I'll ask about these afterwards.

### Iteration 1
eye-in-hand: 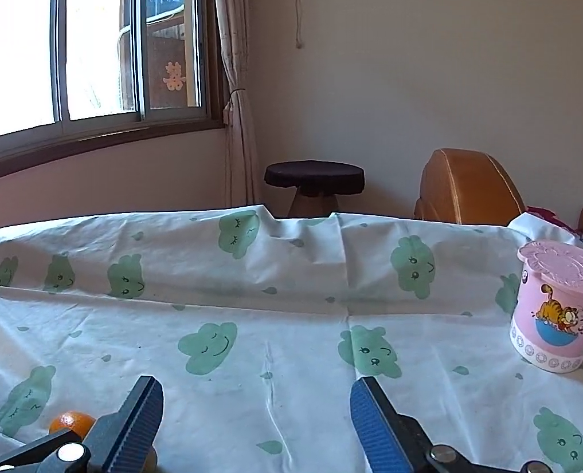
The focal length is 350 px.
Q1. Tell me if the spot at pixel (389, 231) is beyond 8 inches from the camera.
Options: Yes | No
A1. Yes

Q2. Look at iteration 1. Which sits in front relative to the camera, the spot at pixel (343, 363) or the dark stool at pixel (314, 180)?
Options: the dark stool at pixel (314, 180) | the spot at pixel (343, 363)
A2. the spot at pixel (343, 363)

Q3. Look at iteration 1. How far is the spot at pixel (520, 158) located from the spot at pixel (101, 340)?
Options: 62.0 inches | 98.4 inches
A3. 98.4 inches


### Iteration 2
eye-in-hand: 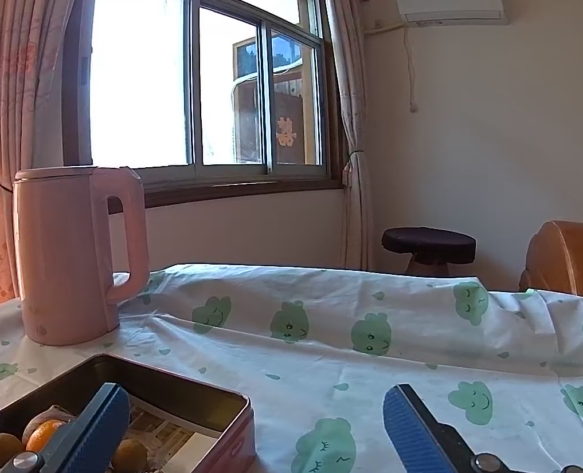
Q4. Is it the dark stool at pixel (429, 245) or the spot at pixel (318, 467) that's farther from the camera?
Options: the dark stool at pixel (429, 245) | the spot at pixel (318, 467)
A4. the dark stool at pixel (429, 245)

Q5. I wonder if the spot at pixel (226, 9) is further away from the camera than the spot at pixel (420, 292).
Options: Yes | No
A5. Yes

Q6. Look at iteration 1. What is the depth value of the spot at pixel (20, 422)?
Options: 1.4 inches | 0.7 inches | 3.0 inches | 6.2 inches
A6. 6.2 inches

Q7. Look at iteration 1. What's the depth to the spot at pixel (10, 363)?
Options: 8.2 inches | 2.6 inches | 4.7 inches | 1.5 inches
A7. 8.2 inches

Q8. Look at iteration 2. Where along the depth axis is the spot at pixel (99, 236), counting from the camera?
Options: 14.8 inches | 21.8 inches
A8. 14.8 inches

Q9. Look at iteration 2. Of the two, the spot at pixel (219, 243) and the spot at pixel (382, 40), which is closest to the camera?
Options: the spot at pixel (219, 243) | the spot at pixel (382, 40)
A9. the spot at pixel (219, 243)

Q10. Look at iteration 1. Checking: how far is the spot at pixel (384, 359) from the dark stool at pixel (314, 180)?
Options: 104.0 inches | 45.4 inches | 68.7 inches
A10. 68.7 inches

